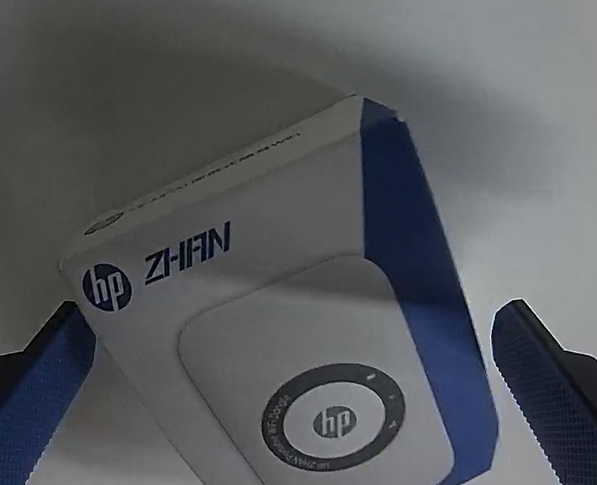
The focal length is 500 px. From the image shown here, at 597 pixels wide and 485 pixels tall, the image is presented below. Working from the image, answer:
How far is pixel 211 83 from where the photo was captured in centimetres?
14.3

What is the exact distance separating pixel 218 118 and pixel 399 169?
6.3 centimetres

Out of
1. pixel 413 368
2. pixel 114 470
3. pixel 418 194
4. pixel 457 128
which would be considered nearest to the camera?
pixel 418 194

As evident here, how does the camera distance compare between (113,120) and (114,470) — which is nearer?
(113,120)

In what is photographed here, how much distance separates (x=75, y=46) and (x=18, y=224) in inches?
2.56

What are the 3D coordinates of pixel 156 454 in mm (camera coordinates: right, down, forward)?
(-61, 94, 195)

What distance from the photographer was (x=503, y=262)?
0.577 feet

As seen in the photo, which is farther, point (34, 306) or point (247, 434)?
point (34, 306)

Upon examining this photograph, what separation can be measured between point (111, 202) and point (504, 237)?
0.457ft

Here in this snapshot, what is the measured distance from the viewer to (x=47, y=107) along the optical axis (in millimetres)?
140

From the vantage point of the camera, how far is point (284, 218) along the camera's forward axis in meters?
0.113

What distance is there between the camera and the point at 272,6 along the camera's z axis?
0.446 ft

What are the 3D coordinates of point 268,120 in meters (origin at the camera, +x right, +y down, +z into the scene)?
(-0.009, -0.038, 0.148)

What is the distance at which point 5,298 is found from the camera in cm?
16.2

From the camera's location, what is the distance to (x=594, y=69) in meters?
0.152

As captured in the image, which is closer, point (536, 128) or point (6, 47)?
point (6, 47)

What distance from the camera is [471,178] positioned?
0.533 feet

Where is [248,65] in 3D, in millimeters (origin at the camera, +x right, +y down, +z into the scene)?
(-15, -53, 142)

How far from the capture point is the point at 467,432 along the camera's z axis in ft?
0.487

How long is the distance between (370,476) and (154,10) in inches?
6.44

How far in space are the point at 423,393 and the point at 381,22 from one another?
11.4 centimetres

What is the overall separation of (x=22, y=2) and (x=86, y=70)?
1.32 inches

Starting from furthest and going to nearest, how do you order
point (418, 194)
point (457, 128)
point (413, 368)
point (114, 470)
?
point (114, 470)
point (457, 128)
point (413, 368)
point (418, 194)
